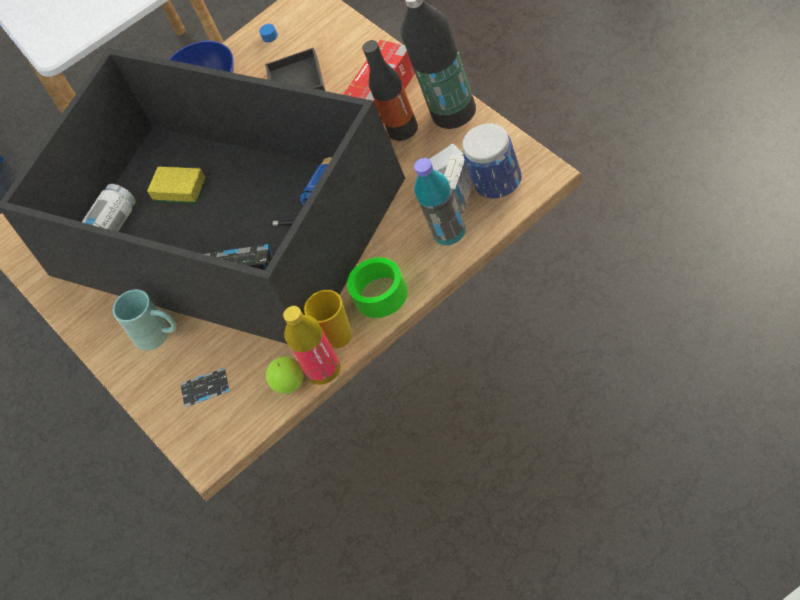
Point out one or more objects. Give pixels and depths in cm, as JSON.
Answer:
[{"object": "bottle", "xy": [389, 95], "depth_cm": 295.7}, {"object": "cup", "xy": [330, 317], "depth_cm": 281.9}]

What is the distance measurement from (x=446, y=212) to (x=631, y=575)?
0.83 metres

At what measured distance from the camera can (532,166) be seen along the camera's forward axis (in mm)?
2935

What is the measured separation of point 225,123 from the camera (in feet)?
10.20

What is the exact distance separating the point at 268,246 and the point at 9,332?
3.957 feet

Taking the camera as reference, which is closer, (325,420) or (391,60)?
(391,60)

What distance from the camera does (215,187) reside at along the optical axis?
122.55 inches

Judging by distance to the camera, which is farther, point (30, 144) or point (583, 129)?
point (30, 144)

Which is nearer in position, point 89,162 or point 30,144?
point 89,162

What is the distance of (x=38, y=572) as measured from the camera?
136.85 inches

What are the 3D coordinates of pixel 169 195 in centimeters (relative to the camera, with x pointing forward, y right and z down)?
(309.9, -44.7, -20.3)

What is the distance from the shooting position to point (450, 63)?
2.92 m

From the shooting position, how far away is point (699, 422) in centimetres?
325.9

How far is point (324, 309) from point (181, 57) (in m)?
0.78

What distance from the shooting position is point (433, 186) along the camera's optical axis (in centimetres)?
276.5

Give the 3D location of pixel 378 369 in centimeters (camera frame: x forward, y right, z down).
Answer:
(354.7, -4.8, 15.4)

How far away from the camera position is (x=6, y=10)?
3878 millimetres

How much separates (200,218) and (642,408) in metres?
0.99
